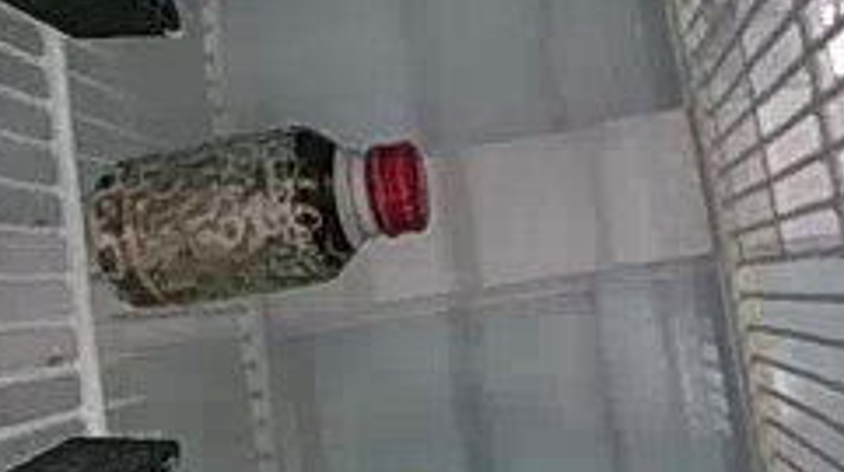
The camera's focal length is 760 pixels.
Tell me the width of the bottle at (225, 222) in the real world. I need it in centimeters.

6.3 cm.

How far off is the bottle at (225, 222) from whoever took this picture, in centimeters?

28.7 cm.

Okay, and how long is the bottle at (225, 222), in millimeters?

131 mm.

